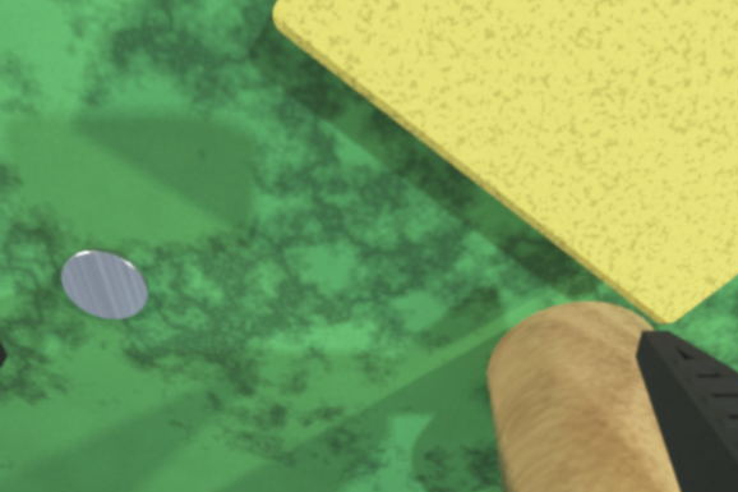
the cylinder left/right of gripper - right
fingertip proximity the sponge or the coin - the sponge
the point at 548,32 distance (gripper tips) - 2.2 inches
